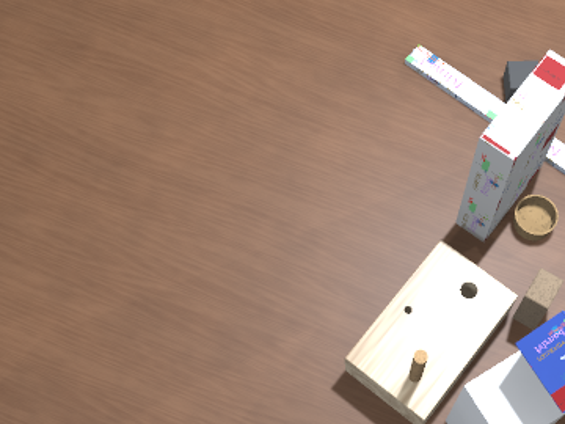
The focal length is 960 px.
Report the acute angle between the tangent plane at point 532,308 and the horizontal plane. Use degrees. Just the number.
89
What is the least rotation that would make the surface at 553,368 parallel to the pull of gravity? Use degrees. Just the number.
67
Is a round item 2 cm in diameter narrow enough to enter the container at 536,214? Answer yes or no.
yes
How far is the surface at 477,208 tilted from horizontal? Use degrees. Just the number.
90
